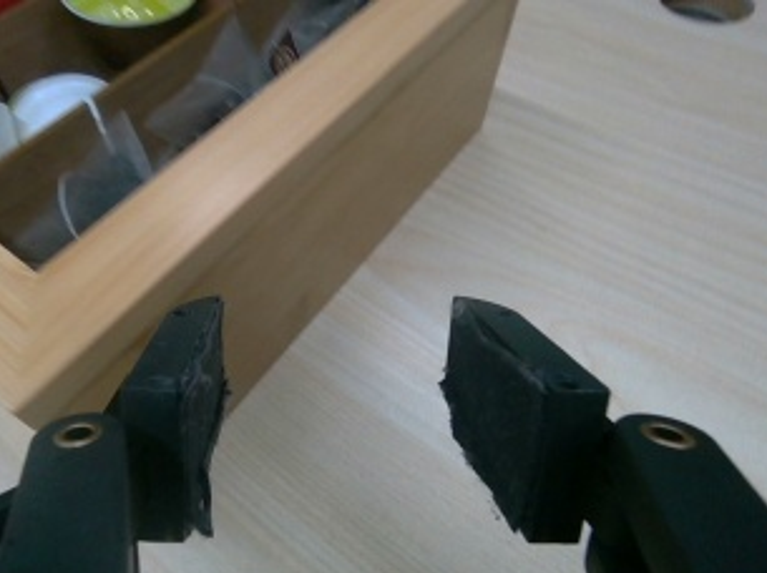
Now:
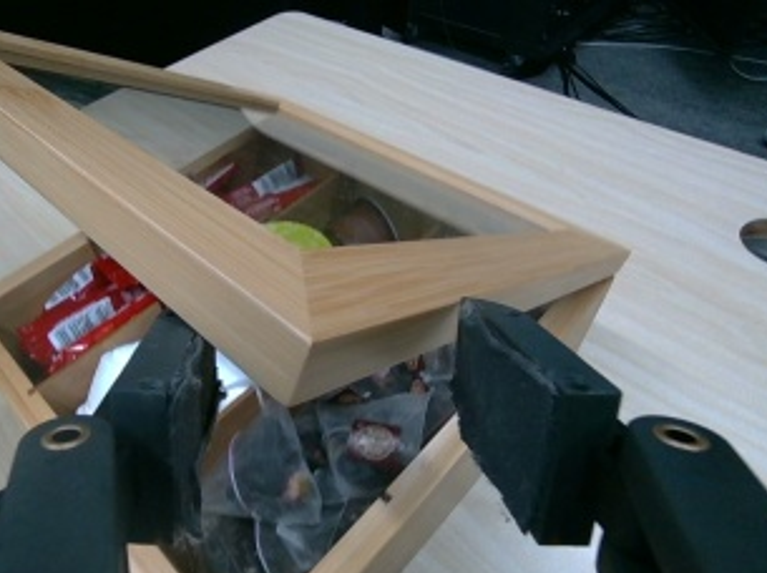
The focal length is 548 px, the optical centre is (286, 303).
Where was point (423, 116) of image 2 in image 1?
out of view
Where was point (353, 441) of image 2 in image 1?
hidden
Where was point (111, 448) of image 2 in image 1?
on the gripper
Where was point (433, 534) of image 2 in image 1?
[332, 296]
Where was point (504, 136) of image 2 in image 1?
out of view
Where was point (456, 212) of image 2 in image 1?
out of view
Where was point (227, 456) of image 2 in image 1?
[57, 197]
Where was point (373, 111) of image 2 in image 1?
out of view
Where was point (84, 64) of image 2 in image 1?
out of view
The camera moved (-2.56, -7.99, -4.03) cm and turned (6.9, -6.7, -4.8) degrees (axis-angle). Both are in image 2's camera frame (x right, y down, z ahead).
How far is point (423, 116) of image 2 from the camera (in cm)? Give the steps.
Same point in image 1: out of view, so can't triangulate
Depth by eye ~ 47.8 cm
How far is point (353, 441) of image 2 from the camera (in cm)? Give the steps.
Same point in image 1: hidden, so can't triangulate
Depth by eye ~ 21.9 cm
